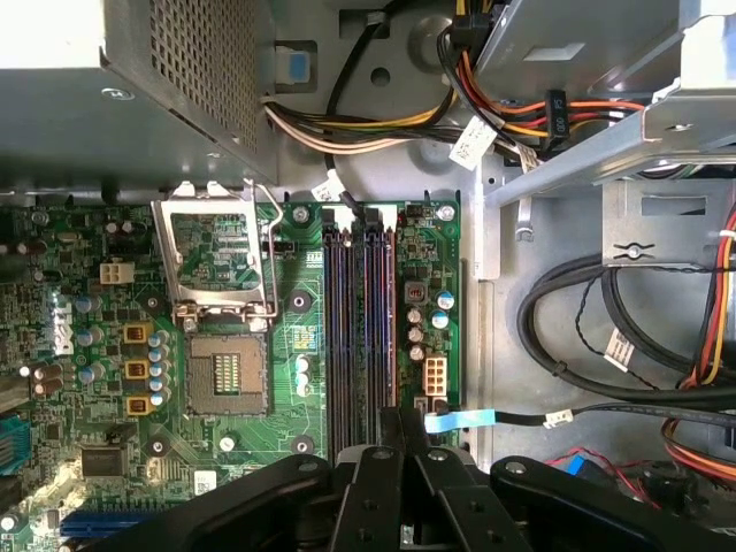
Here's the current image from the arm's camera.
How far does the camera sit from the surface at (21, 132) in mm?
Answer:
It's about 126 mm away.
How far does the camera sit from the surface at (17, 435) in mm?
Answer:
It's about 228 mm away.
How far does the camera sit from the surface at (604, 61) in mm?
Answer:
It's about 173 mm away.
